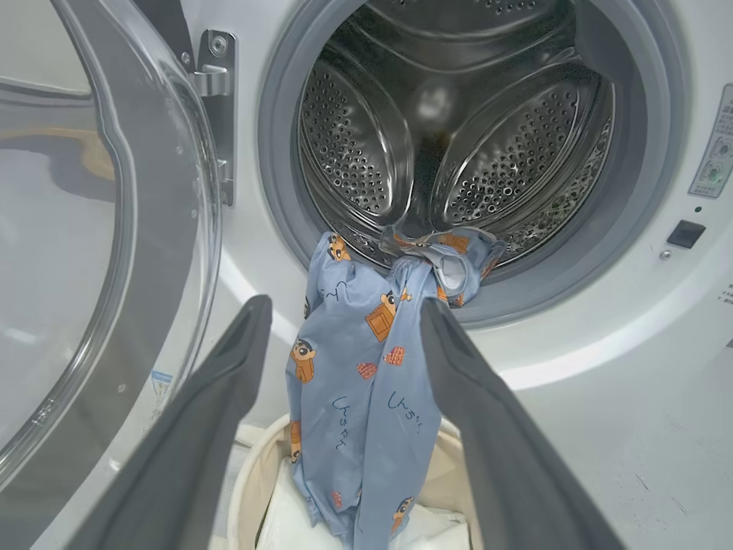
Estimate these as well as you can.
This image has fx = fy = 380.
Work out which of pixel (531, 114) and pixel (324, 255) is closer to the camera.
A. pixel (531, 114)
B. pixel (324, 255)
B. pixel (324, 255)
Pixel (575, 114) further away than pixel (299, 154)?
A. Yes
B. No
A. Yes
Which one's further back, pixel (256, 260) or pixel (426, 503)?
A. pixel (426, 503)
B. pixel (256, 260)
A. pixel (426, 503)
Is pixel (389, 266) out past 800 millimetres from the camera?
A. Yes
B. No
B. No
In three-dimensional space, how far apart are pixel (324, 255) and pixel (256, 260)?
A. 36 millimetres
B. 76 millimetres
B. 76 millimetres
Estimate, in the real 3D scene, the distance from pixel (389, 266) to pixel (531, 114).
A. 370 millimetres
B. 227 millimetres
A. 370 millimetres
